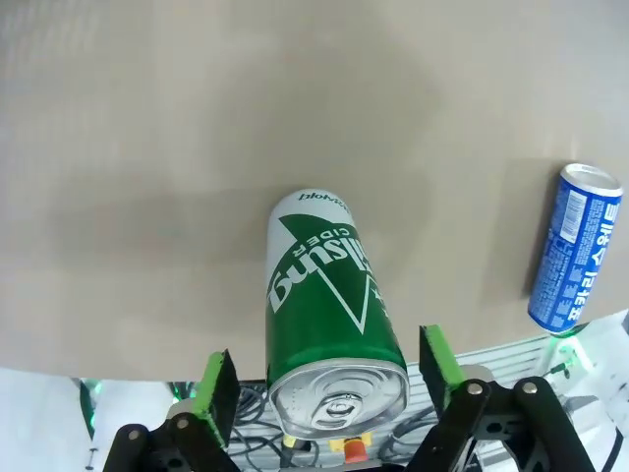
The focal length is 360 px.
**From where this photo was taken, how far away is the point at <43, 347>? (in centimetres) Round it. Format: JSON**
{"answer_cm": 28}

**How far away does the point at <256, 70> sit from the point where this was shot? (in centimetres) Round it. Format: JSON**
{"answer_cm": 18}

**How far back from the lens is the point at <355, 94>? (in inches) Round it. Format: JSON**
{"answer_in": 8}

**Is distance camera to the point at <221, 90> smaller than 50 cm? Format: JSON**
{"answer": true}

